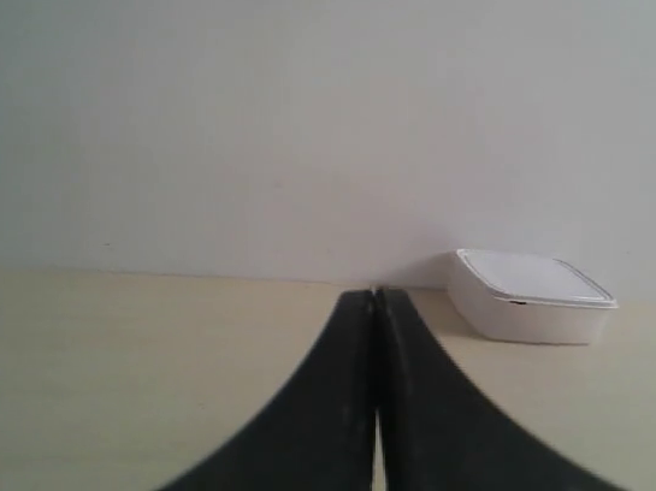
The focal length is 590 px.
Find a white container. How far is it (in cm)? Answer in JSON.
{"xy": [515, 297], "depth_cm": 68.6}
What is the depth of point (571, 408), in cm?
59.3
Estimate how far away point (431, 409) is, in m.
0.075
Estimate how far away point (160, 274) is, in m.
0.698
